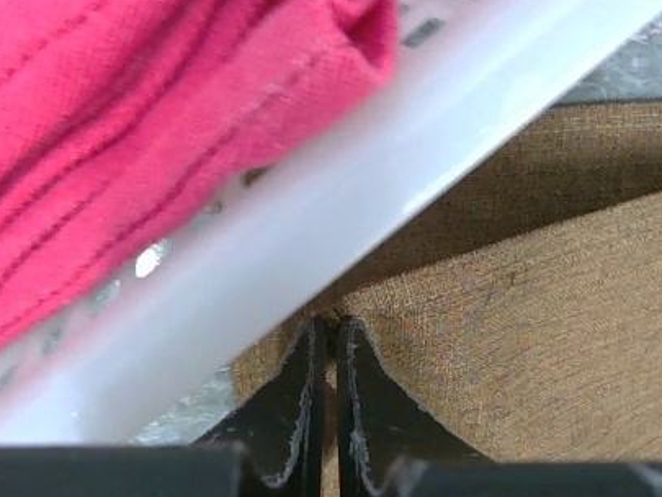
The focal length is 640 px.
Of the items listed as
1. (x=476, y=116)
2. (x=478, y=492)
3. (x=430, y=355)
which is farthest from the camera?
(x=430, y=355)

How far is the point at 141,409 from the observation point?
89 mm

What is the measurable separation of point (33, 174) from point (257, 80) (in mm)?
46

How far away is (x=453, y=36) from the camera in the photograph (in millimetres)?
84

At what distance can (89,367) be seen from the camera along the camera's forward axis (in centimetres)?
8.8

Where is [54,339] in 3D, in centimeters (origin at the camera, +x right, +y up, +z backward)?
(-4.3, -1.4, -10.1)

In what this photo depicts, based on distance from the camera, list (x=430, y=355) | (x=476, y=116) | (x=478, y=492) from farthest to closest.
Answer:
(x=430, y=355) → (x=476, y=116) → (x=478, y=492)

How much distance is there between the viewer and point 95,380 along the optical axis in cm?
8.8

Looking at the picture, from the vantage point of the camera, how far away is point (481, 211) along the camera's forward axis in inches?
7.54

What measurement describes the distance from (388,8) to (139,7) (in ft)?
0.116

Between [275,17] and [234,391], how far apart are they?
0.480 ft

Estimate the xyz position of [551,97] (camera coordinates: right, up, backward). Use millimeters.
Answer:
(28, 19, -81)

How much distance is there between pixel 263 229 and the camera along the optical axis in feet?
0.273

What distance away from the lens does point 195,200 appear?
0.091 metres

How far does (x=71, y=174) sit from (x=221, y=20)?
0.115ft

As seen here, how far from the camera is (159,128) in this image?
0.328ft

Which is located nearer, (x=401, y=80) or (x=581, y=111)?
(x=401, y=80)

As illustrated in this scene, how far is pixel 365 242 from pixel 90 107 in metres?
0.051

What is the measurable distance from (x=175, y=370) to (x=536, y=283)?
0.127m

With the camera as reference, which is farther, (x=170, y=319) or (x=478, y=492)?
(x=170, y=319)

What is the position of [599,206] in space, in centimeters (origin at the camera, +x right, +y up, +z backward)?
(8.4, 1.3, -19.8)

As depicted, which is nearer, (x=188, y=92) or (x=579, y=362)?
(x=188, y=92)

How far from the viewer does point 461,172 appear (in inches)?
3.29
